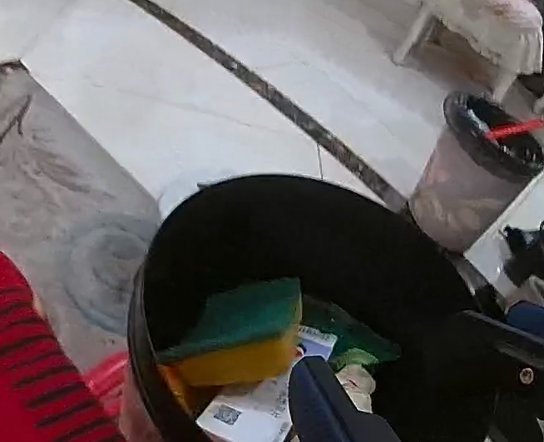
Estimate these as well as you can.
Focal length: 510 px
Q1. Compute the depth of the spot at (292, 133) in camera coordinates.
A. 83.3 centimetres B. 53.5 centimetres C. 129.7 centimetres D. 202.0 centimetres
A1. C

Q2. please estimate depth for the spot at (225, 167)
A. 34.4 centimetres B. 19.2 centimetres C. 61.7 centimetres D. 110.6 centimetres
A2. D

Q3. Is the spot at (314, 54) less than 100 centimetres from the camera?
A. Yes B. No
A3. B

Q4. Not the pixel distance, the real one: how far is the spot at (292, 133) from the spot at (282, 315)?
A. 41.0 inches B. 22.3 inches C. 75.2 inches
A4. A

